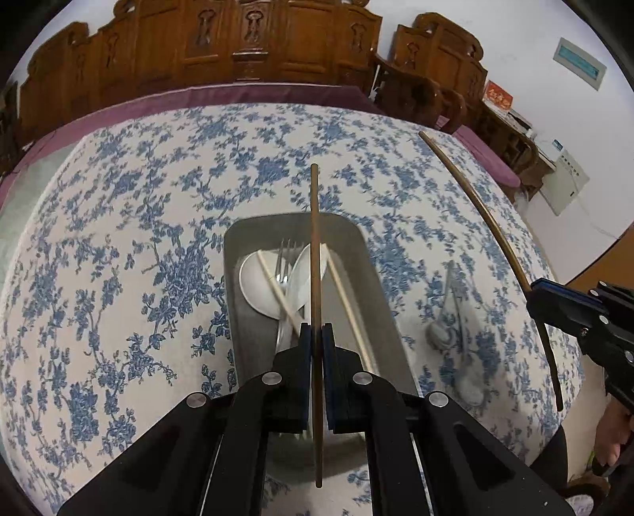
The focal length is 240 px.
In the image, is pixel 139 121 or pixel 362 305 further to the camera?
pixel 139 121

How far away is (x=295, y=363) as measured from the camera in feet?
0.30

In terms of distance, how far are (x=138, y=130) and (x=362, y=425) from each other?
1.900ft

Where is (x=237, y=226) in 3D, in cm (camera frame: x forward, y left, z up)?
(19.7, 6.7, 3.7)

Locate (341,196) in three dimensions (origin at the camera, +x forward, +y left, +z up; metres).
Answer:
(0.320, -0.034, 0.099)

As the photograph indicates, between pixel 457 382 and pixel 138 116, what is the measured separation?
3.647ft

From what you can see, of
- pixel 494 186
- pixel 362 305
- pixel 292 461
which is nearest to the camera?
pixel 292 461

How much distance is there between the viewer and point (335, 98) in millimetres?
816

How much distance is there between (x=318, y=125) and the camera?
0.43 m

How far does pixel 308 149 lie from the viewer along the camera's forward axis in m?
0.37

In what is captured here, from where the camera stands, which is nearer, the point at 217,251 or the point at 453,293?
the point at 217,251

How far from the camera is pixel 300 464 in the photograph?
0.15m

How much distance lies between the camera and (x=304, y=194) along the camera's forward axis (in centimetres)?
30.7

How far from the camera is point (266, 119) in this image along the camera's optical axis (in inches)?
16.06

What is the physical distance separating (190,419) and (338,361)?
59mm

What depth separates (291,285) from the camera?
20.6 cm

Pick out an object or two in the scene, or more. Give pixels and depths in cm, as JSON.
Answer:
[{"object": "tray", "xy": [238, 254], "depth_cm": 20.3}]

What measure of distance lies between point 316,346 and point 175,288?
0.17 meters
